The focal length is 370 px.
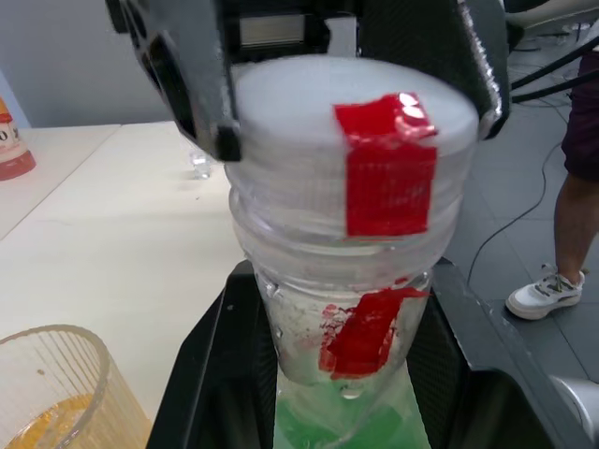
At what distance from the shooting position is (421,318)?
6.4 centimetres

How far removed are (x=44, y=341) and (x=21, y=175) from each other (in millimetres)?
426

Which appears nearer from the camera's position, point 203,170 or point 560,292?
point 203,170

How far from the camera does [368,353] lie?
0.199 ft

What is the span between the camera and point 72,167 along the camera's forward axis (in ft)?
1.623

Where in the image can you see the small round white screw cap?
(352, 125)

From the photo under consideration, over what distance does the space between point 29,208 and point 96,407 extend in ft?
1.230

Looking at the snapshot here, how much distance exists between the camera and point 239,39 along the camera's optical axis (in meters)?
0.101

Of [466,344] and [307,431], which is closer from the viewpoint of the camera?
[466,344]

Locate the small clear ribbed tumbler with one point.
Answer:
[51, 393]

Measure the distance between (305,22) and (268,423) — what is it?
9.8 cm

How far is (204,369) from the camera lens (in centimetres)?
5.7

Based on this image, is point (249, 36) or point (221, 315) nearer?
point (221, 315)

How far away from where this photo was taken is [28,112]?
0.688 m

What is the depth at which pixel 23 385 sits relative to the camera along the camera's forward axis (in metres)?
0.164

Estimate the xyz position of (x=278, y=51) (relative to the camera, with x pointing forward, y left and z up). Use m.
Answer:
(0.106, 0.005, 0.049)

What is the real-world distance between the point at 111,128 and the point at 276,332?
2.077 feet

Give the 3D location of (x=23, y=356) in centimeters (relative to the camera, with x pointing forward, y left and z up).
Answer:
(16.0, 12.0, -6.0)

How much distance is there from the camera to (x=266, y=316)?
6.5 cm
